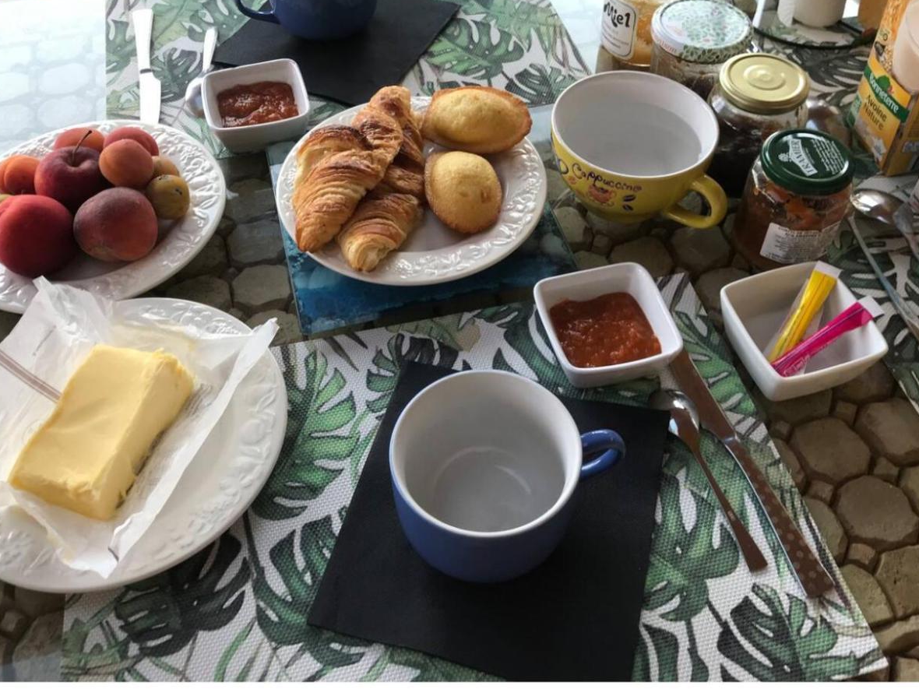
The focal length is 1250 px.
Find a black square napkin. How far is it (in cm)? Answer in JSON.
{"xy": [524, 606], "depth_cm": 67.1}
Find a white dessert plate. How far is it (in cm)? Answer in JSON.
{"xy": [184, 507], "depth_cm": 69.4}
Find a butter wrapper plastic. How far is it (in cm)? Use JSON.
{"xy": [32, 403], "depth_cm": 72.2}
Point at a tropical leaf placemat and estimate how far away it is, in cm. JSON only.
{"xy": [322, 478], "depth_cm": 72.6}
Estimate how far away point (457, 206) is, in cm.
81.6
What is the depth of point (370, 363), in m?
0.784
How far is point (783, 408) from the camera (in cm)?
75.7
